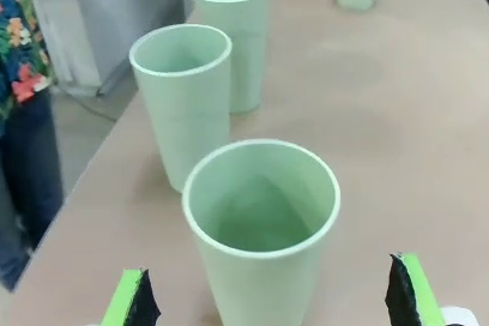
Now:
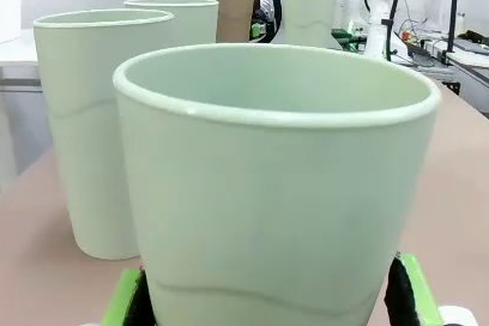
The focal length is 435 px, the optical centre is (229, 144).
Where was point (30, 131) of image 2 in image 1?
[101, 13]
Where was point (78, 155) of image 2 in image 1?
[168, 145]
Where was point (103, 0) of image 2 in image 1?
out of view
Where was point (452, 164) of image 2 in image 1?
[464, 113]
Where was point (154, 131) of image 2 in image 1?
[217, 257]
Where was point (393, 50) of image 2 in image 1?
out of view
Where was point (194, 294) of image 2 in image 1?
[233, 294]
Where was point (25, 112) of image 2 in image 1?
out of view
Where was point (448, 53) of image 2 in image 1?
out of view
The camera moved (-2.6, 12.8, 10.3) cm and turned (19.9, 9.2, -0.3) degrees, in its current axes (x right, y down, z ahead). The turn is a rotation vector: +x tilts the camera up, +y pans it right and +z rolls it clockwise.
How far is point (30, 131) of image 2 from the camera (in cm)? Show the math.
Match in image 1: (101, 13)
Lens distortion: too large to triangulate
Depth ≈ 203.5 cm
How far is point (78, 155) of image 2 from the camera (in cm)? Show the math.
Match in image 1: (168, 145)
Lens distortion: too large to triangulate
Depth ≈ 25.8 cm
